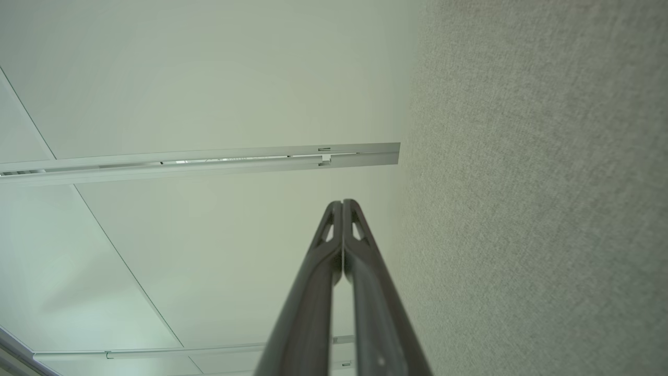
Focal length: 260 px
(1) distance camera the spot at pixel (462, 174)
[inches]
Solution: 8.6in
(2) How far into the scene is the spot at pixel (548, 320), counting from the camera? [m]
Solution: 0.142m
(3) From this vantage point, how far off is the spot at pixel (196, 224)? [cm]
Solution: 87.1cm
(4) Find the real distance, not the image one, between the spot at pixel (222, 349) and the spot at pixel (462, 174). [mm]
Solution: 1538mm
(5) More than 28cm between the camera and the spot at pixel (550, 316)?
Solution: no
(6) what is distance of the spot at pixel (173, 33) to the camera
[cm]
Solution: 57.8cm
